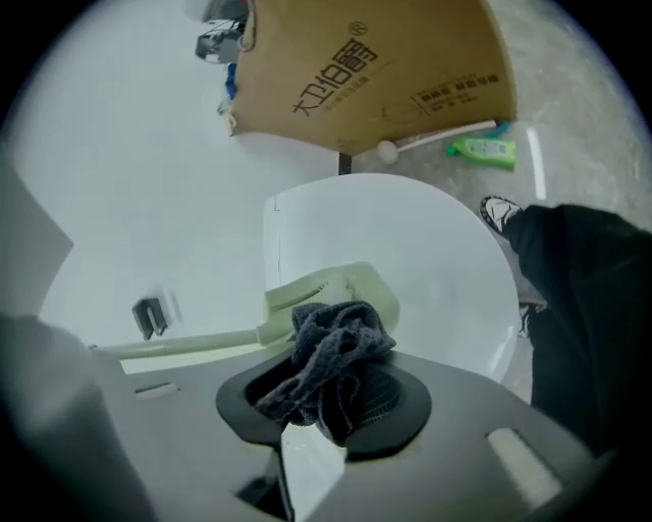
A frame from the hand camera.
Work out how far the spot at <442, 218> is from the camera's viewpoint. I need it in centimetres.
11
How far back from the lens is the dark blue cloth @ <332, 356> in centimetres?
7
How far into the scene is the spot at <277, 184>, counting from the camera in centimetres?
66
